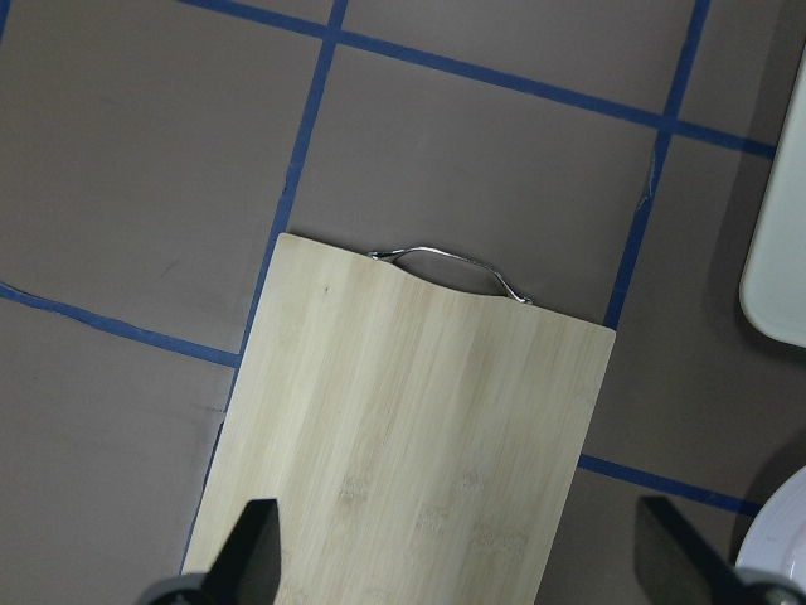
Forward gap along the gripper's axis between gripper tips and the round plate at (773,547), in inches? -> ~8.4 inches
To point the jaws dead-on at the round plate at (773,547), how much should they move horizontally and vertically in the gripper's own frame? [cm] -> right 23.2 centimeters; down 12.8 centimeters
